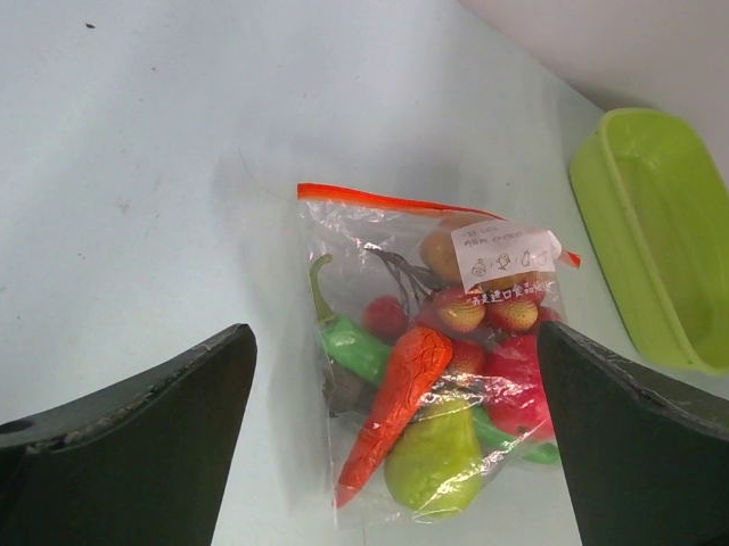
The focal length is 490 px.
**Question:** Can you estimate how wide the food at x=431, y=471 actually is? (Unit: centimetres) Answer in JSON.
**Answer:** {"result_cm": 6.7}

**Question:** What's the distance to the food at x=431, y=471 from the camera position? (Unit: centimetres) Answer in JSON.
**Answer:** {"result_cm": 33.5}

